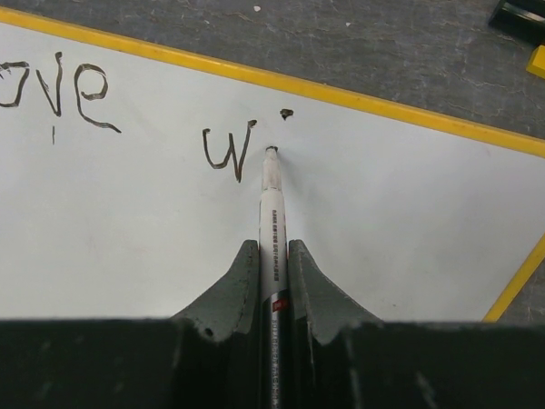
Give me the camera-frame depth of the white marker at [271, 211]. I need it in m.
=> I'd say 0.141m.
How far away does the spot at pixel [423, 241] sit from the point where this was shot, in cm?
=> That's 19.0cm.
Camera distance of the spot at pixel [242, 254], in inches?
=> I'd estimate 4.8in.
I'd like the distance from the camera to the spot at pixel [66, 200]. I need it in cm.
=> About 22.6cm from the camera.
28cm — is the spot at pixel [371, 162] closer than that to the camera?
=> yes
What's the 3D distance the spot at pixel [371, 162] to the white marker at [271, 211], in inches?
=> Roughly 2.3in in a straight line.
